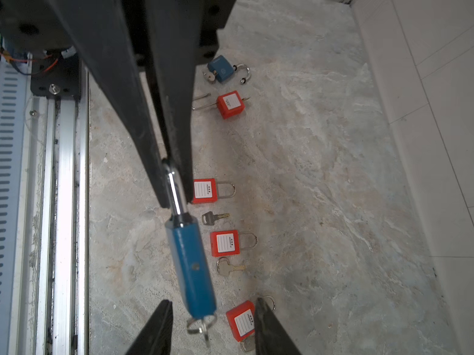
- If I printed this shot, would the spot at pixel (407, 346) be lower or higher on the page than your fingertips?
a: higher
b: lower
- b: lower
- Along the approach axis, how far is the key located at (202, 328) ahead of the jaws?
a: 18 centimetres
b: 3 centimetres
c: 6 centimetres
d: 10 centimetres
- d: 10 centimetres
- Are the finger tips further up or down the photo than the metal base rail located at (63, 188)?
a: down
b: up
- a: down
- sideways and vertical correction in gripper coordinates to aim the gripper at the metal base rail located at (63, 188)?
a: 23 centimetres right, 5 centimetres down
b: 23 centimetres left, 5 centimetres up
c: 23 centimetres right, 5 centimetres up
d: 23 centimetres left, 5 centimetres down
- d: 23 centimetres left, 5 centimetres down
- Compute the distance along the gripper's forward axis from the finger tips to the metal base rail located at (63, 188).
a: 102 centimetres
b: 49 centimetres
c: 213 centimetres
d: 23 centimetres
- d: 23 centimetres
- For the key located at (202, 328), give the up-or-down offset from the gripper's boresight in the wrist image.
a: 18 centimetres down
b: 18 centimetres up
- a: 18 centimetres down
